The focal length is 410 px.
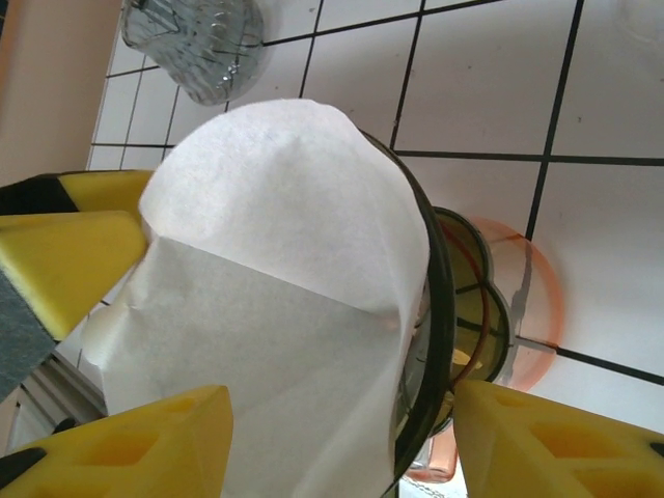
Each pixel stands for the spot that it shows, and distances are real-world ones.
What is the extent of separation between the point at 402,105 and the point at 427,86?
0.021 m

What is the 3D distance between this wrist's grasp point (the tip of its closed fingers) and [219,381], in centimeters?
4.2

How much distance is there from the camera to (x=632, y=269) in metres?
0.195

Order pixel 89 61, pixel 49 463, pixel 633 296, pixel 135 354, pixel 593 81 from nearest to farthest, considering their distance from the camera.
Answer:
1. pixel 49 463
2. pixel 135 354
3. pixel 633 296
4. pixel 593 81
5. pixel 89 61

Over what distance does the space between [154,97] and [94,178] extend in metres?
0.340

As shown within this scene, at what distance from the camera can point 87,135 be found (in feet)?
1.999

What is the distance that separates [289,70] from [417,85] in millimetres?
132

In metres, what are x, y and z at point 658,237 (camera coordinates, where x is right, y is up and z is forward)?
(0.153, 0.008, 0.190)

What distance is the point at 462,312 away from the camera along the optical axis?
153mm

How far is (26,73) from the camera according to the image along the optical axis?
22.66 inches

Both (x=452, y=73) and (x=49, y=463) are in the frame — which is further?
(x=452, y=73)

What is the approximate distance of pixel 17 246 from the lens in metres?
0.108

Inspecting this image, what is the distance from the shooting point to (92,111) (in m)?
0.608

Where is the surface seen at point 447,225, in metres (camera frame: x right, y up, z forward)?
(0.045, 0.011, 0.159)

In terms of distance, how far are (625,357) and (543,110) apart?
0.136 meters

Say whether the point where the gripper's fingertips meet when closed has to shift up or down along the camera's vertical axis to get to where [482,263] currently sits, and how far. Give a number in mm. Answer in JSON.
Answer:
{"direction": "up", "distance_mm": 31}

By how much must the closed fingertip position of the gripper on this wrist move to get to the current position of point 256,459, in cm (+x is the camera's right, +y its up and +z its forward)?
(-2.1, -1.6, 0.8)

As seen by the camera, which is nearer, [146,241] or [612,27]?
[146,241]

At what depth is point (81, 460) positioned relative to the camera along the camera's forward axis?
6.3 centimetres

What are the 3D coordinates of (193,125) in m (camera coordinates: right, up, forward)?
(-0.148, 0.137, 0.436)

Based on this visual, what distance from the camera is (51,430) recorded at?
0.551 m

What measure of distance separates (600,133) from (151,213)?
218 mm

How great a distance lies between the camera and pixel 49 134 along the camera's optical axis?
60.2cm

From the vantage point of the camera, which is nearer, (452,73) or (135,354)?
(135,354)

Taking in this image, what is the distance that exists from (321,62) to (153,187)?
257 millimetres

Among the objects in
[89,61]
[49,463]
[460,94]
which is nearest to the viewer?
[49,463]

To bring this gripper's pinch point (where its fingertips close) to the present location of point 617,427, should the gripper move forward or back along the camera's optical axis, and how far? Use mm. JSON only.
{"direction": "back", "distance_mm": 27}
